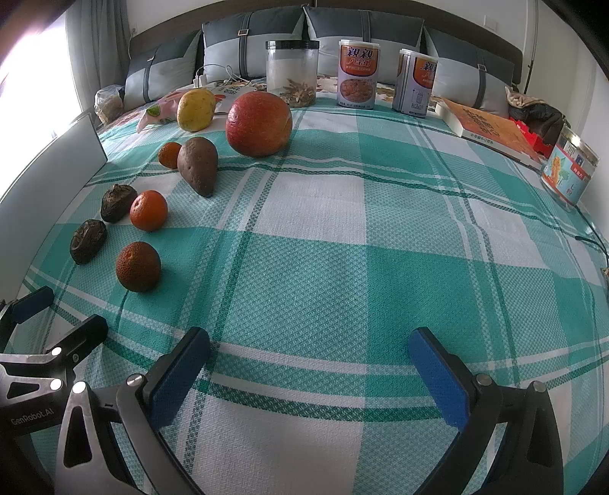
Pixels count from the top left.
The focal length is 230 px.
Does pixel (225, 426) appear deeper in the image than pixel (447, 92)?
No
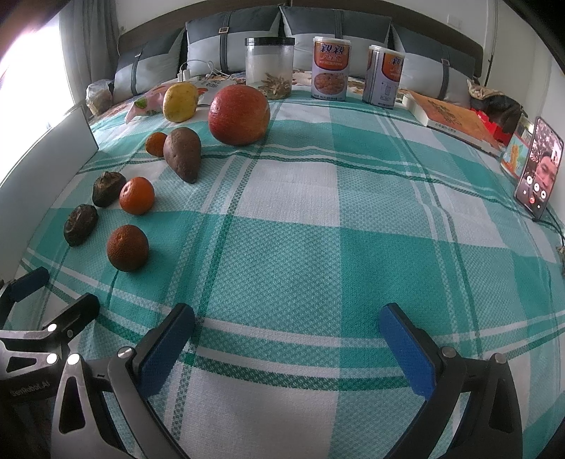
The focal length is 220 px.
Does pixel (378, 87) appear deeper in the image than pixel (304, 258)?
Yes
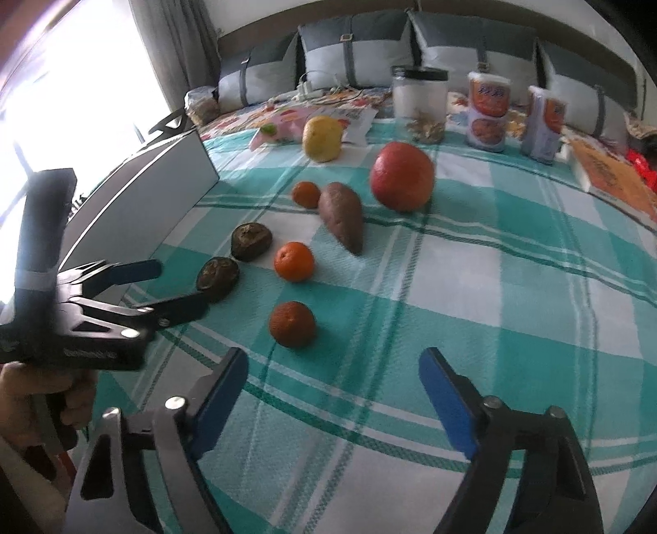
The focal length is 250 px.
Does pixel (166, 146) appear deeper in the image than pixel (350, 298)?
Yes
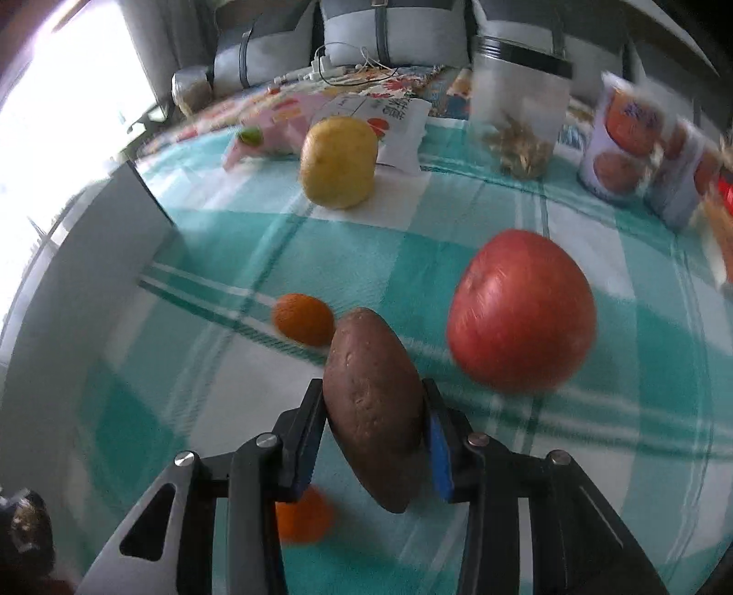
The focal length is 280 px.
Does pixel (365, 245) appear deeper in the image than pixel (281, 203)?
No
